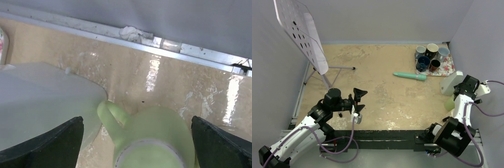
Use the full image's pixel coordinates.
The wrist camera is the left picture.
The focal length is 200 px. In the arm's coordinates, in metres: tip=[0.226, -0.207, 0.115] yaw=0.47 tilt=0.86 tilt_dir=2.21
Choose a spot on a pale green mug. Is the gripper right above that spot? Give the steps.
Pale green mug: pixel (153, 162)
Going straight down, the gripper lands at: (138, 130)
Offset right in the picture ≈ 0.013 m
Offset up in the picture ≈ -0.023 m
Picture right, in the arm's axes = (cos(yaw), sin(yaw)) = (cos(0.47), sin(0.47)) = (0.892, 0.453)
Picture up, in the arm's axes = (-sin(yaw), cos(yaw)) = (-0.453, 0.892)
Move = offset right * picture right + offset up * picture up = 0.013 * (0.892, 0.453) + (-0.023) * (-0.453, 0.892) = (0.022, -0.015) m
Target = tip + move = (0.226, -0.207) + (0.022, -0.015) = (0.248, -0.222) m
Distance to move = sqrt(0.022^2 + (-0.015)^2) = 0.027 m
Lined up (within 0.02 m)? 0.027 >= 0.02, so no
